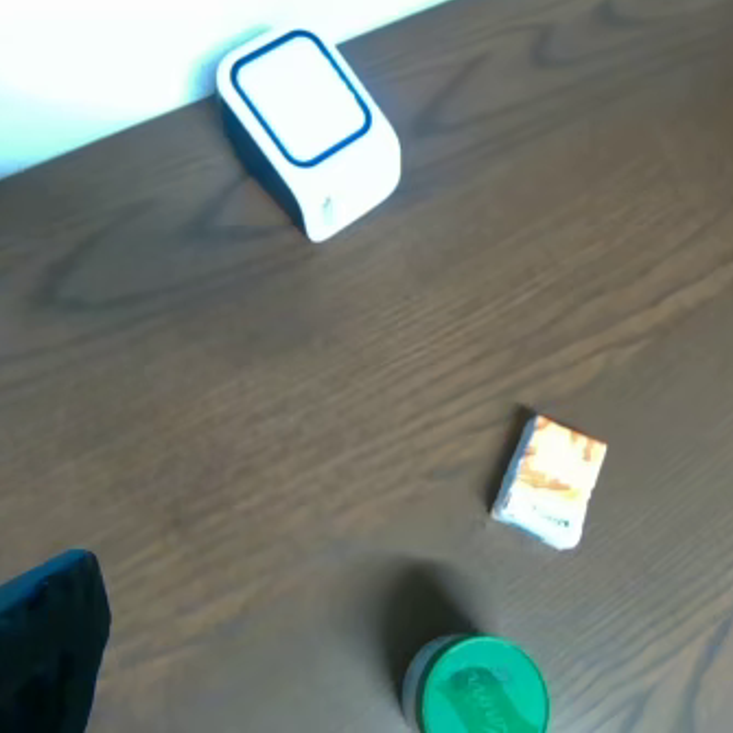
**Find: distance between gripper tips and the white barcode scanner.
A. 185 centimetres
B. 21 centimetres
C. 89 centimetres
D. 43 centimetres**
D

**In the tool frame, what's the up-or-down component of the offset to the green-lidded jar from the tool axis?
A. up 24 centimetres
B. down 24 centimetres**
B

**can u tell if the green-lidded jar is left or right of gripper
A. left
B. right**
B

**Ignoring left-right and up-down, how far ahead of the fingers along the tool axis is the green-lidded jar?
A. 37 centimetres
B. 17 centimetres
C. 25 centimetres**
B

